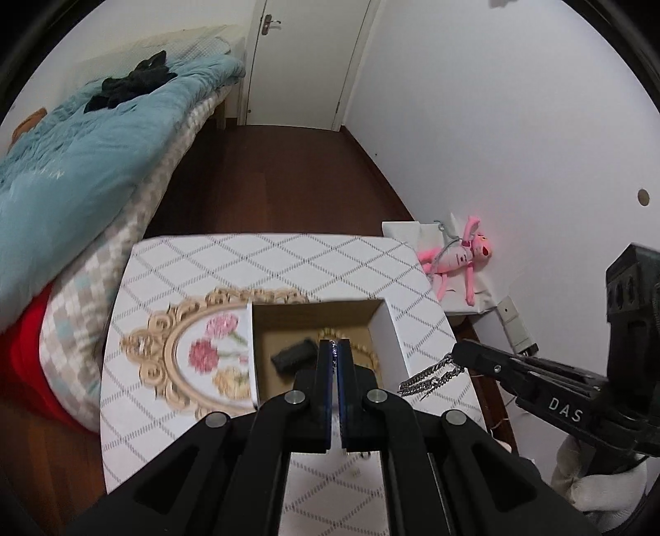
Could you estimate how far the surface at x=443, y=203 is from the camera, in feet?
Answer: About 3.4 feet
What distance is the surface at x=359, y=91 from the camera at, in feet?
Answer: About 5.5 feet
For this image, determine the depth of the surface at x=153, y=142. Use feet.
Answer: About 1.4 feet
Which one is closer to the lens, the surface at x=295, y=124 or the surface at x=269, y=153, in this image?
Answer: The surface at x=269, y=153
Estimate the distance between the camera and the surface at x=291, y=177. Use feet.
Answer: About 4.6 feet
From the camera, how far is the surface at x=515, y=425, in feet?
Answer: About 2.1 feet
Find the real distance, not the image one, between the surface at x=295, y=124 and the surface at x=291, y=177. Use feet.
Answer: About 3.1 feet
